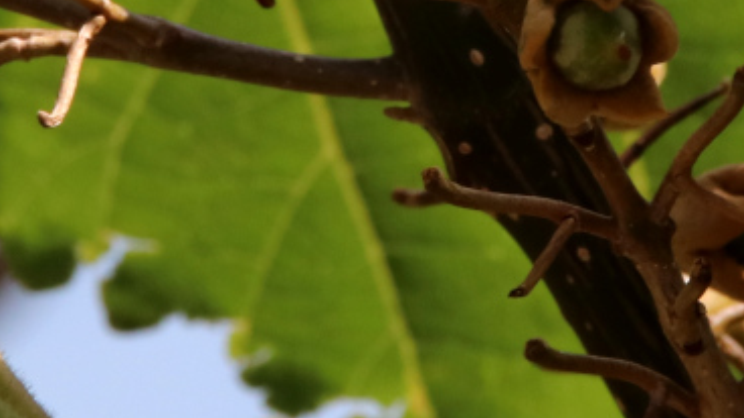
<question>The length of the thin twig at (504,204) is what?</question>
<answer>1.7 centimetres.</answer>
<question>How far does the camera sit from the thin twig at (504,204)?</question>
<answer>19.0 centimetres.</answer>
